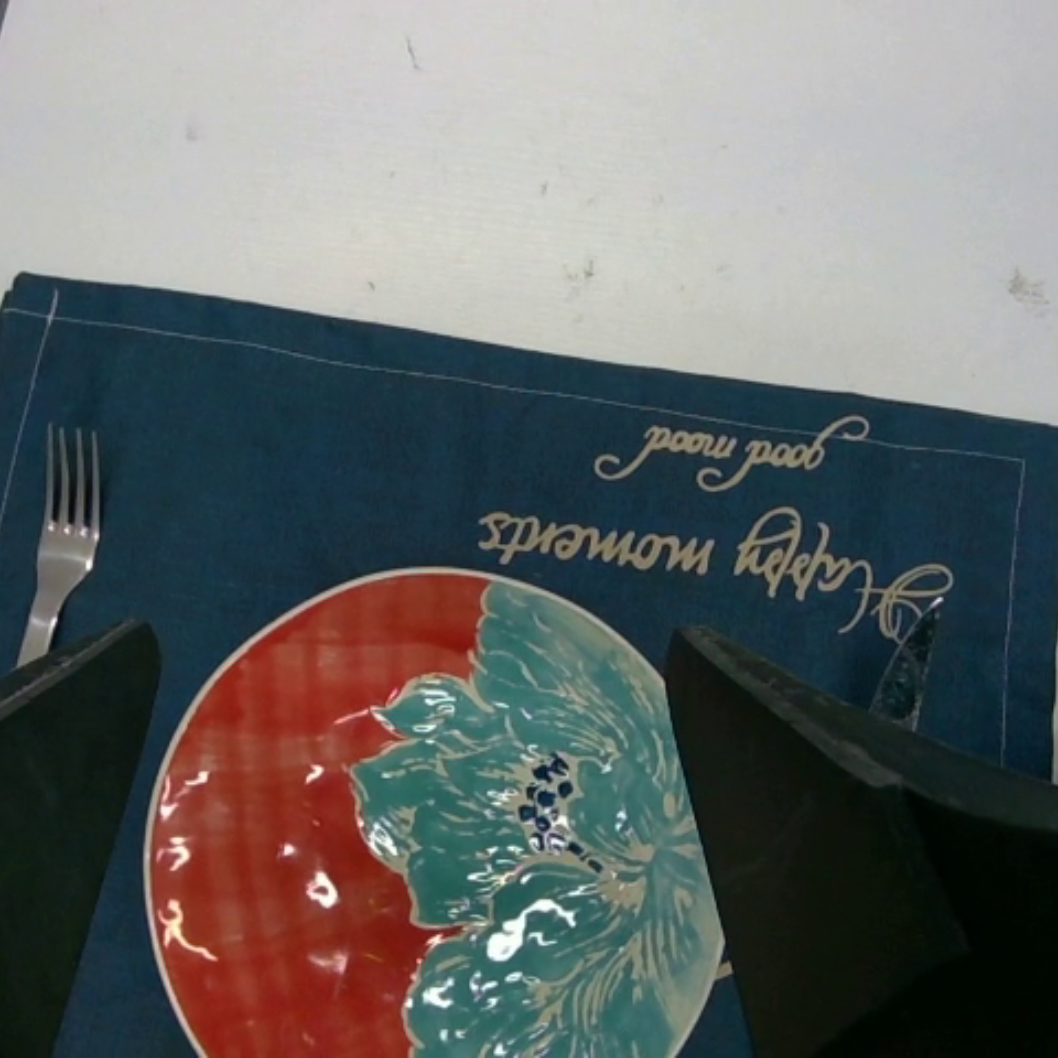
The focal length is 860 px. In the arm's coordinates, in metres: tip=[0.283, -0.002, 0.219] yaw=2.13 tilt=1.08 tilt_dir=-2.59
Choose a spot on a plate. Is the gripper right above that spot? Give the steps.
Plate: pixel (419, 847)
Where the gripper would land: (422, 680)
Gap right in the picture ≈ -0.001 m
Gap up in the picture ≈ -0.063 m
Picture right, in the arm's axes = (cos(yaw), sin(yaw)) = (cos(2.13), sin(2.13)) = (-0.531, 0.848)
Picture up, in the arm's axes = (-sin(yaw), cos(yaw)) = (-0.848, -0.531)
Move = gap right * picture right + gap up * picture up = -0.001 * (-0.531, 0.848) + (-0.063) * (-0.848, -0.531) = (0.054, 0.033) m
Goal = tip + move = (0.283, -0.002) + (0.054, 0.033) = (0.337, 0.031) m
Distance to move = sqrt(0.054^2 + 0.033^2) = 0.063 m
Lined up (within 0.02 m)? 0.063 >= 0.02, so no
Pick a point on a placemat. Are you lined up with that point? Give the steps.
Placemat: pixel (292, 452)
Where the gripper would land: (422, 680)
Gap right in the picture ≈ -0.055 m
Gap up in the picture ≈ 0.095 m
Picture right, in the arm's axes = (cos(yaw), sin(yaw)) = (cos(2.13), sin(2.13)) = (-0.531, 0.848)
Picture up, in the arm's axes = (-sin(yaw), cos(yaw)) = (-0.848, -0.531)
Move = gap right * picture right + gap up * picture up = -0.055 * (-0.531, 0.848) + 0.095 * (-0.848, -0.531) = (-0.051, -0.097) m
Goal = tip + move = (0.283, -0.002) + (-0.051, -0.097) = (0.232, -0.099) m
Distance to move = sqrt((-0.051)^2 + (-0.097)^2) = 0.110 m
Lined up (within 0.02 m)? 0.110 >= 0.02, so no
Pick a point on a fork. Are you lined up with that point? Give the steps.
Fork: pixel (71, 508)
Where the gripper would land: (422, 680)
Gap right in the picture ≈ -0.147 m
Gap up in the picture ≈ 0.071 m
Picture right, in the arm's axes = (cos(yaw), sin(yaw)) = (cos(2.13), sin(2.13)) = (-0.531, 0.848)
Picture up, in the arm's axes = (-sin(yaw), cos(yaw)) = (-0.848, -0.531)
Move = gap right * picture right + gap up * picture up = -0.147 * (-0.531, 0.848) + 0.071 * (-0.848, -0.531) = (0.018, -0.162) m
Goal = tip + move = (0.283, -0.002) + (0.018, -0.162) = (0.301, -0.164) m
Distance to move = sqrt(0.018^2 + (-0.162)^2) = 0.163 m
Lined up (within 0.02 m)? 0.163 >= 0.02, so no
